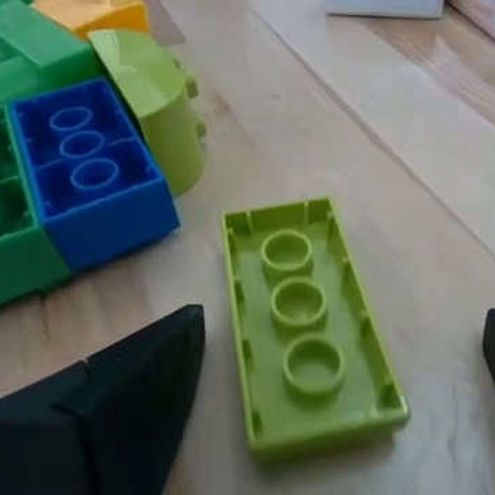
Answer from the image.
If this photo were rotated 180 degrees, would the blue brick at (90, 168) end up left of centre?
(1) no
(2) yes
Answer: 1
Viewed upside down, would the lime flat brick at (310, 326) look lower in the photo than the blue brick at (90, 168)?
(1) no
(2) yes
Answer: 1
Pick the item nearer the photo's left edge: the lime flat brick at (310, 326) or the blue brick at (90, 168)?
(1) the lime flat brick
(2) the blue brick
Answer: 2
